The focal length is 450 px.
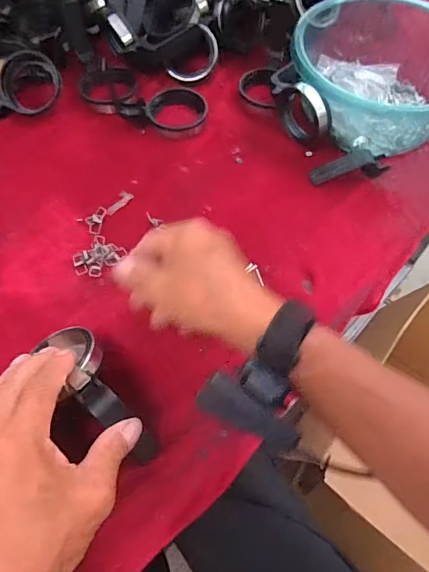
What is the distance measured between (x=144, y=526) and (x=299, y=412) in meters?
0.166

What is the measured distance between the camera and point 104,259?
1.497 ft

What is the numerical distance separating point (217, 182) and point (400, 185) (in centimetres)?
21.5

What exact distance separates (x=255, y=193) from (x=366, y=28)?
34.7 centimetres

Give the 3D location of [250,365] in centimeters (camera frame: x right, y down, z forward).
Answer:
(2.4, 5.2, 29.5)

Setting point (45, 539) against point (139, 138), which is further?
point (139, 138)

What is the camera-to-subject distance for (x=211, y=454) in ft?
1.245

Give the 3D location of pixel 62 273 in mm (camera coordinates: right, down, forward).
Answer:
(-152, -12, 454)

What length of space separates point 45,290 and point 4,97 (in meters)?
0.269

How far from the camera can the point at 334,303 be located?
445 millimetres

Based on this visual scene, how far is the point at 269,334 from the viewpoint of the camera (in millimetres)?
296

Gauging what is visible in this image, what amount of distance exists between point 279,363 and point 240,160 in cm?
31.7

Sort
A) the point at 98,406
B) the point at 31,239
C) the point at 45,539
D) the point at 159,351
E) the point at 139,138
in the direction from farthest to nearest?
the point at 139,138 > the point at 31,239 > the point at 159,351 > the point at 98,406 > the point at 45,539

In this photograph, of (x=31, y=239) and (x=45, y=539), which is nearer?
(x=45, y=539)

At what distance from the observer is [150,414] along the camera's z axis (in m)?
0.376

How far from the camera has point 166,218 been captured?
1.583 feet

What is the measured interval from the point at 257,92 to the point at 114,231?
0.272m

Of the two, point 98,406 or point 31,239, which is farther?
point 31,239

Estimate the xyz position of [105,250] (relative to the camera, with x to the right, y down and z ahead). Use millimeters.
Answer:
(-111, -36, 461)

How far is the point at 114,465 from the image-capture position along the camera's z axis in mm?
316

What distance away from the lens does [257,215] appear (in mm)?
495

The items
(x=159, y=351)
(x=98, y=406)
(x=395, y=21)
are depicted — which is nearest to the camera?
(x=98, y=406)

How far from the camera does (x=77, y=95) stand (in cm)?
56.5
